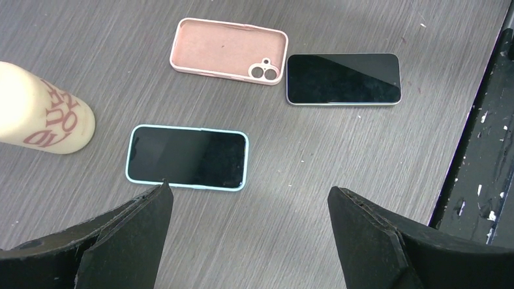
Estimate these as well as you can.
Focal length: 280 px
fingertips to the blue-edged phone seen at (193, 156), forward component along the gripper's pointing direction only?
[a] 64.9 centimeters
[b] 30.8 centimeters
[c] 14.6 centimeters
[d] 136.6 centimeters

[c]

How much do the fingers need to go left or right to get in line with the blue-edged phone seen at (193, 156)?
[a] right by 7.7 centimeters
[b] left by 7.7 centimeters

[b]

